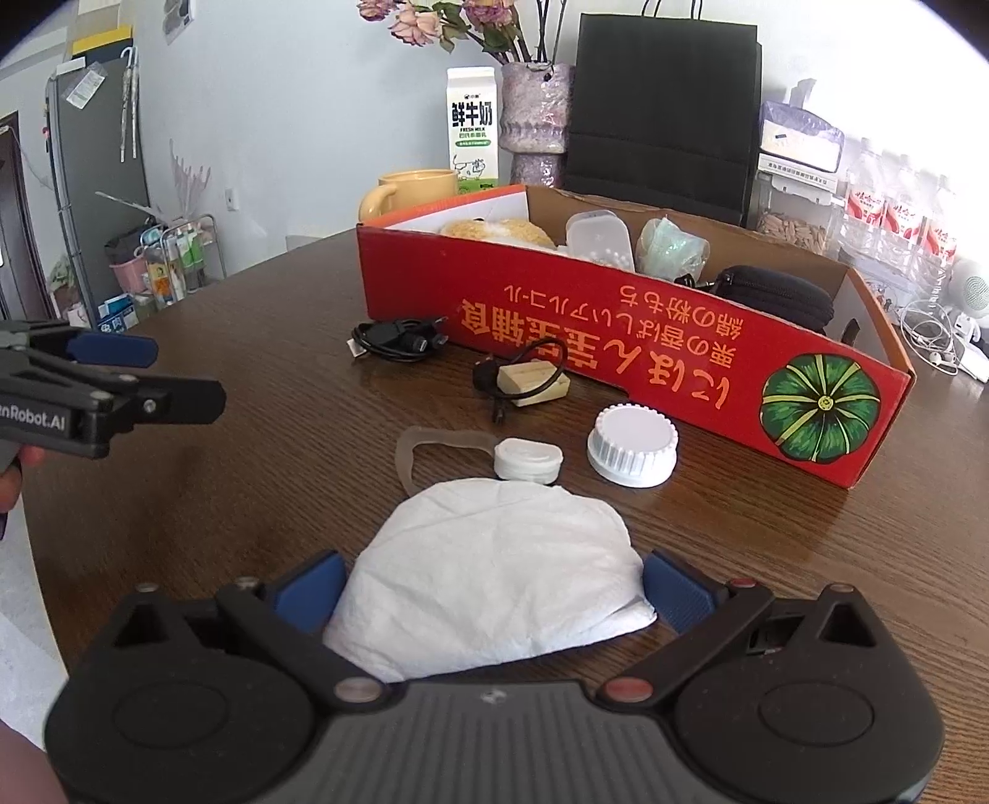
Is the white bottle cap at (630, 442)'s pixel column index in the image lower than the dark pouch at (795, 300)'s?
Answer:
yes
Suppose an object were set at the exact midpoint of the dark pouch and the white bottle cap at (630, 442). Would it show up left of the dark pouch in the image?
Answer:
yes
Taking max over x of the image's centre point and the red cardboard box at (795, 394), which would be picked, the centre or the object?
Answer:
the object
